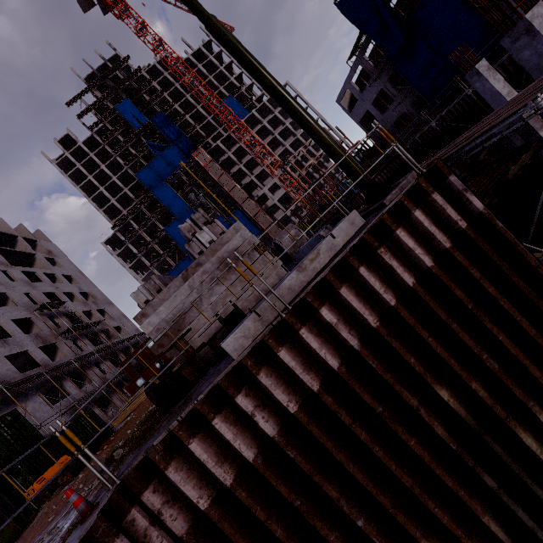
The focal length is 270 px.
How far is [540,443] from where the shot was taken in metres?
4.98

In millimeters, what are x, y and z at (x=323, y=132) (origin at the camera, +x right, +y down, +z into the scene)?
(1176, -3126, 6117)

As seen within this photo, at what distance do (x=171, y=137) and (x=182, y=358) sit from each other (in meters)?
73.3

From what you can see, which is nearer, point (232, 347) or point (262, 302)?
point (232, 347)

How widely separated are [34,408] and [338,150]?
99.8ft

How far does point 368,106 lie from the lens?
121 ft

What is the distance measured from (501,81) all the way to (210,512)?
17.5m

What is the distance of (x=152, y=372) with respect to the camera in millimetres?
31078

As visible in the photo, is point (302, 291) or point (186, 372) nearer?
point (302, 291)

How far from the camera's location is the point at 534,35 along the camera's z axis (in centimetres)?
598

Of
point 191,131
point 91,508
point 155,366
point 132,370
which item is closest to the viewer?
point 91,508

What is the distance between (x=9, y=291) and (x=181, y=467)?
39.4 m

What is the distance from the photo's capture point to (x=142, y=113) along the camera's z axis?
6912 centimetres

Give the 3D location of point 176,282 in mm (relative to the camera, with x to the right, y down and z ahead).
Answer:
(-2642, 296, 7582)

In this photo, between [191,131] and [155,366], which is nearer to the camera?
[155,366]

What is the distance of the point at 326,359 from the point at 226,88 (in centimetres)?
8620

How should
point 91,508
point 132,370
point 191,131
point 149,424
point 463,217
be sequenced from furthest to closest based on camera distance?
point 191,131, point 132,370, point 149,424, point 463,217, point 91,508

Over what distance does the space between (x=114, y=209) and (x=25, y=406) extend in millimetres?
58506

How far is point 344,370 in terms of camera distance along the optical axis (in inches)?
181

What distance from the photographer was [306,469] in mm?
4430

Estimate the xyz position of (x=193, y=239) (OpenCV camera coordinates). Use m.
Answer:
(-2.21, -0.91, 7.74)

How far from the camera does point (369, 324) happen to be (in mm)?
4730

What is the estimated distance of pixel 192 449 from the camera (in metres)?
4.29
